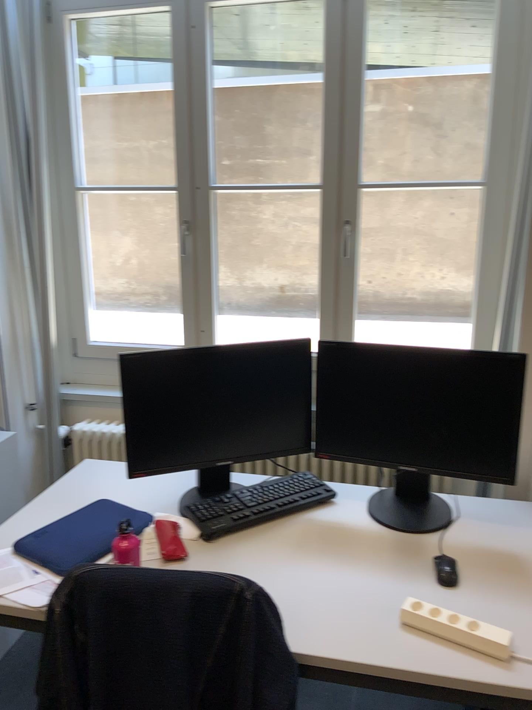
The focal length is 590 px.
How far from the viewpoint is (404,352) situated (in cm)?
164

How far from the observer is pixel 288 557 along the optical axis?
60.5 inches

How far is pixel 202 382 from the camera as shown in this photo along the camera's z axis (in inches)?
66.0

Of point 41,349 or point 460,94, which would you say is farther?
point 460,94

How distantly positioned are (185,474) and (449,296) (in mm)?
2781

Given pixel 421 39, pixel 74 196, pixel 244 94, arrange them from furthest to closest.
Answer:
pixel 244 94
pixel 421 39
pixel 74 196

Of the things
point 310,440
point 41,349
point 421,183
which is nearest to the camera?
point 310,440

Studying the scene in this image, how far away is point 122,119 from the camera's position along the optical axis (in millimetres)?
4465

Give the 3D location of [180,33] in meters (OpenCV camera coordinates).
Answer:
(-0.34, -1.27, 2.38)

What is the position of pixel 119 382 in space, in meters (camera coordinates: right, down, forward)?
(-0.42, 0.10, 1.69)

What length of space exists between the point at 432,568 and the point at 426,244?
308 cm

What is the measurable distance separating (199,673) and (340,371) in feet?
2.94

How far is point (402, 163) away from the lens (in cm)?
407

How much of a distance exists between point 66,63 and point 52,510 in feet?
6.14

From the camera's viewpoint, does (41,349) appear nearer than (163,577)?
No

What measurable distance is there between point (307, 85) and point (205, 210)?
2.03 m

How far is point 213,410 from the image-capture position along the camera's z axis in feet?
5.59

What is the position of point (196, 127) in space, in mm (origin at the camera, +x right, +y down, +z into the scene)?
(-283, -910, 2443)

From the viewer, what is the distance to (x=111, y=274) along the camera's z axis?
15.7 ft

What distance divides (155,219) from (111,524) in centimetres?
361

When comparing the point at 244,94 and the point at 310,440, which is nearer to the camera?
the point at 310,440

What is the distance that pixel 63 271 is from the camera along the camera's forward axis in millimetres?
2699

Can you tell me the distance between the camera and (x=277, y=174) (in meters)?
4.26
